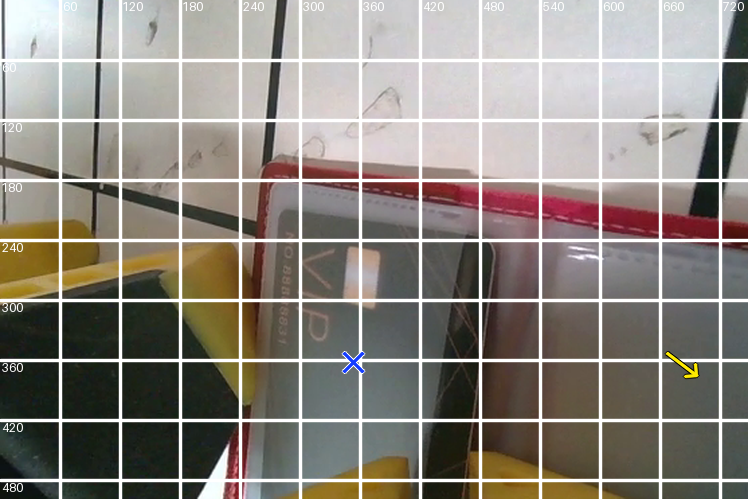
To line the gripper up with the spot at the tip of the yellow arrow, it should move 4 cm to the right and 3 cm up.
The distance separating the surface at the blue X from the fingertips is 3 cm.
